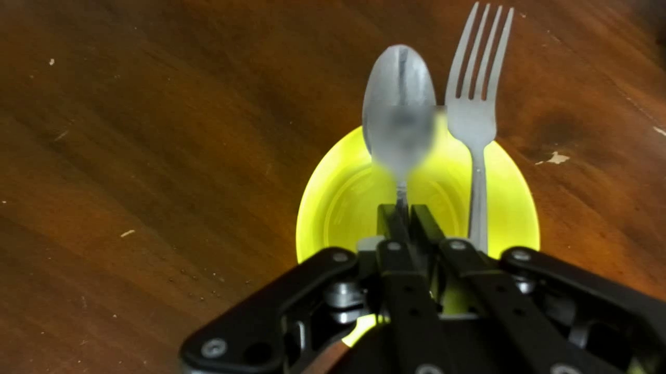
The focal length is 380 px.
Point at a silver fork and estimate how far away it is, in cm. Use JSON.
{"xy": [470, 112], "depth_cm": 18.8}
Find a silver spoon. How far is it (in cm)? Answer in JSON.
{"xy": [398, 100], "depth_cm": 16.5}
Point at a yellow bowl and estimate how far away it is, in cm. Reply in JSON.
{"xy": [350, 185], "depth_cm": 22.1}
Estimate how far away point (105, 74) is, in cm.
20.6
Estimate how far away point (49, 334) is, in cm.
19.1
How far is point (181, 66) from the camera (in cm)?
21.2
